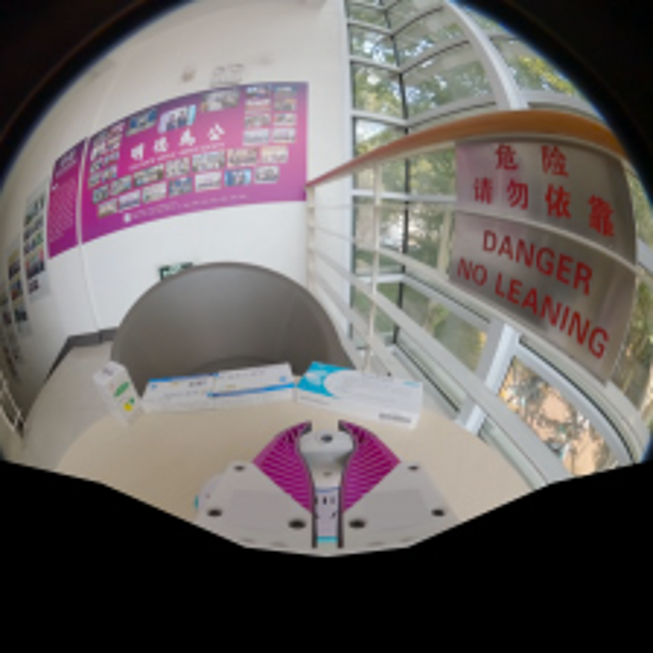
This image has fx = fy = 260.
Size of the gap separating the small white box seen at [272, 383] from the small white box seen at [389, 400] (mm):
8
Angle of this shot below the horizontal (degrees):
26
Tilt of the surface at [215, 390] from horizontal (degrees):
2
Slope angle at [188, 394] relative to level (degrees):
3
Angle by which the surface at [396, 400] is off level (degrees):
4
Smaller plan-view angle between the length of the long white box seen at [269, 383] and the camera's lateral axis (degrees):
15
